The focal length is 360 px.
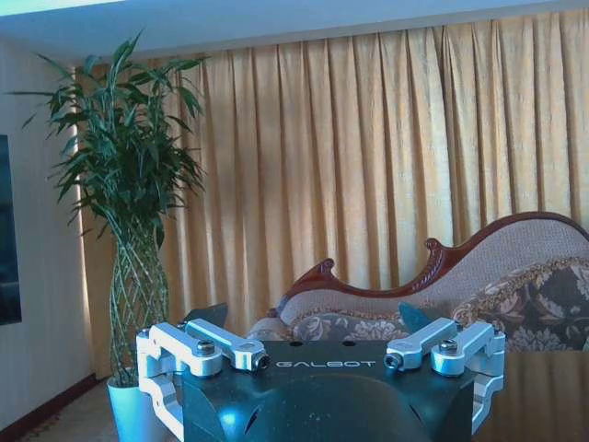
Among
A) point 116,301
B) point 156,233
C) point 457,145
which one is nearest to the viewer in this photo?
point 116,301

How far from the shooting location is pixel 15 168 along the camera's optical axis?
212.6 centimetres

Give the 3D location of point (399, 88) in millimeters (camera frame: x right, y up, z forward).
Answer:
(699, 921, 2425)

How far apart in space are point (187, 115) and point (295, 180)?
902mm

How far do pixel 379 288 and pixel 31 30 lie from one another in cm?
258.3

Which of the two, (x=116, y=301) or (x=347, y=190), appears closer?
(x=116, y=301)

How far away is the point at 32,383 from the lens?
215.9cm

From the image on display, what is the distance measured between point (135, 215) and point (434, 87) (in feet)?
6.630

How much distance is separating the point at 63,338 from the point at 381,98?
8.777 feet

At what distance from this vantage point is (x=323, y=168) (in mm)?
2493

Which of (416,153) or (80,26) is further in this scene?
(416,153)

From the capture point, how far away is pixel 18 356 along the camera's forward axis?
6.829ft

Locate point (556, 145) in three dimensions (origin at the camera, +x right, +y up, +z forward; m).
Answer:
(1.706, 0.525, 2.354)

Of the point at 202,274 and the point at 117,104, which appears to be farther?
the point at 202,274

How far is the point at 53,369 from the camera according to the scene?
2.318 metres

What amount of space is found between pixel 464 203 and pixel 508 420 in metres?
2.117

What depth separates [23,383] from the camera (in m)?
2.096

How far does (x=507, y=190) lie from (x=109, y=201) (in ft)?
7.952

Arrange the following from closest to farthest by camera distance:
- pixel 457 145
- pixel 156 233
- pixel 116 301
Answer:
pixel 116 301 → pixel 156 233 → pixel 457 145

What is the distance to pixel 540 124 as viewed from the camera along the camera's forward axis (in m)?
2.370

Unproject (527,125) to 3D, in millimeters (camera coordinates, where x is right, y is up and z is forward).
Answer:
(1533, 663, 2376)

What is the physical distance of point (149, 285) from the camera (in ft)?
6.262

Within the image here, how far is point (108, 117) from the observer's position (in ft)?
5.996
